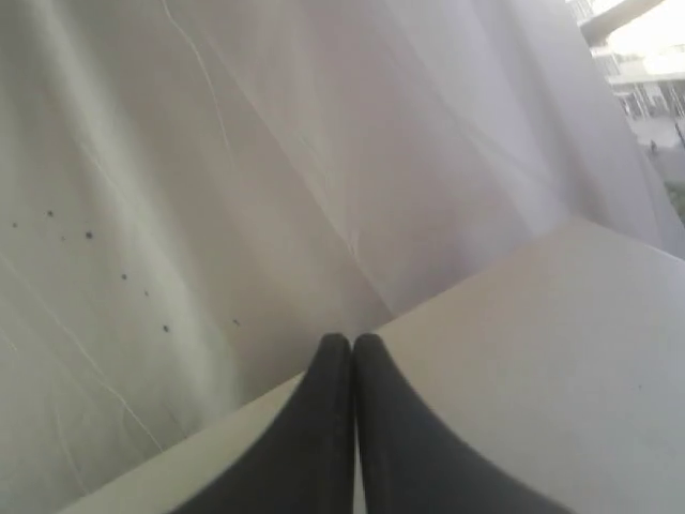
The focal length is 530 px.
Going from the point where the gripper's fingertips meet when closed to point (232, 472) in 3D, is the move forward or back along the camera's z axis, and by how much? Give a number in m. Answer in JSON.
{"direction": "back", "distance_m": 0.050}

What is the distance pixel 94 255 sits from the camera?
83.6 cm

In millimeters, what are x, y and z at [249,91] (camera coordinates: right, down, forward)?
(-132, -207, 767)

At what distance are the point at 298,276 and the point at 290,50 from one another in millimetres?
338

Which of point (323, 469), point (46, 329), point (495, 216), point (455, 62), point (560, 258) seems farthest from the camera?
point (46, 329)

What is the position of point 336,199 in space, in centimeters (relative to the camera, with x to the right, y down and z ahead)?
(-0.7, -5.4, 80.6)

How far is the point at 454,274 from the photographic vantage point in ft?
2.728

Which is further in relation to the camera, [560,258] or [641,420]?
[560,258]

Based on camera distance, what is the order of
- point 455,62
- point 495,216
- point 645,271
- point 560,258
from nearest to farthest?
1. point 645,271
2. point 560,258
3. point 455,62
4. point 495,216

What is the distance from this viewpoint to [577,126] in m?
0.771

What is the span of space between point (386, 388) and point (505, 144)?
0.747 meters

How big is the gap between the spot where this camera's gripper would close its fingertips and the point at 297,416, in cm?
3.7

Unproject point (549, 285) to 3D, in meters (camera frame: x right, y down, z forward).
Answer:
(0.242, 0.059, 0.616)

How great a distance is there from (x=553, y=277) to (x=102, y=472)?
821mm

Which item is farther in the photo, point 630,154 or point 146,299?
point 146,299

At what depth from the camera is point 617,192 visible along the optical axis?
2.585 feet

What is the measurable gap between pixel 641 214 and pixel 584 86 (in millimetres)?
211

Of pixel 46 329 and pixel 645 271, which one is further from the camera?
pixel 46 329

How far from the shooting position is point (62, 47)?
0.759m

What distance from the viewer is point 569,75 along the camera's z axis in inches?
29.74

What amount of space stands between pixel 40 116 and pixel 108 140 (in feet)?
0.343

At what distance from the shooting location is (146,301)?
0.851m

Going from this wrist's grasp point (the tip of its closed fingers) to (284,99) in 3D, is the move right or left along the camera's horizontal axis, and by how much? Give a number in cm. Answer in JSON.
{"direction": "left", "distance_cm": 8.5}

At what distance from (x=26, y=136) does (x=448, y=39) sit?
0.635 metres

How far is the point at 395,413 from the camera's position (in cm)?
8.3

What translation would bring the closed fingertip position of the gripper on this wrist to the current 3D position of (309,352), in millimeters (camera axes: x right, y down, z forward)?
(-53, 160, 743)

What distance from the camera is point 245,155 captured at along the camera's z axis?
78.9cm
